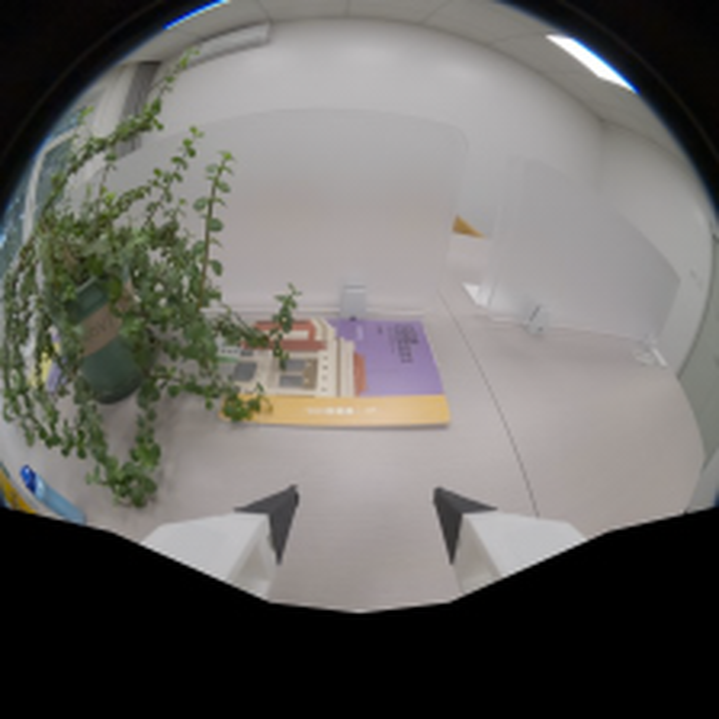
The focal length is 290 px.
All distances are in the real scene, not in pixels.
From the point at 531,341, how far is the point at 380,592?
45.9 cm

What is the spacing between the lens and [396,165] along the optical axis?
30.6 cm

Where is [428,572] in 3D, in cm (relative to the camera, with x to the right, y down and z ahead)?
(5.8, 17.9, 18.1)

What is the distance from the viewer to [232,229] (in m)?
0.346

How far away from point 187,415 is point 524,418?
0.412 metres

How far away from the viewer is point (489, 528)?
0.261 ft

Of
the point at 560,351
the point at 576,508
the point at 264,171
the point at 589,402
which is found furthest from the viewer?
the point at 560,351

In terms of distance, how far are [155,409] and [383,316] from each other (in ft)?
1.170

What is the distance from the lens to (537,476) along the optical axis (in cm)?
25.0

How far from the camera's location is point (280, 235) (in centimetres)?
36.2

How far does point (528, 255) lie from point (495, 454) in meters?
0.329

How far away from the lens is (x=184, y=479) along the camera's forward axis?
22.0 cm

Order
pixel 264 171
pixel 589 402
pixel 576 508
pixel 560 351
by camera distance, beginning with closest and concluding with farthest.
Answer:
pixel 576 508, pixel 264 171, pixel 589 402, pixel 560 351

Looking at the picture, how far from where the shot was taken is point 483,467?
261 millimetres

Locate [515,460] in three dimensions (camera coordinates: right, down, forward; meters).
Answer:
(0.175, 0.112, 0.267)

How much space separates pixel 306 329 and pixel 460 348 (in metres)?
0.229

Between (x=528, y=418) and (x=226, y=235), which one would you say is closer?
(x=528, y=418)

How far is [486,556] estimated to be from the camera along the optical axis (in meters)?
0.065

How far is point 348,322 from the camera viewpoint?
1.333 feet

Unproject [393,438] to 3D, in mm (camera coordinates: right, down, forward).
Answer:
(35, 80, 283)

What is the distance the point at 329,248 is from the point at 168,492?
0.370 m

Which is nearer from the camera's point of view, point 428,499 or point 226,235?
point 428,499

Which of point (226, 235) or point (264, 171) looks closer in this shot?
point (264, 171)
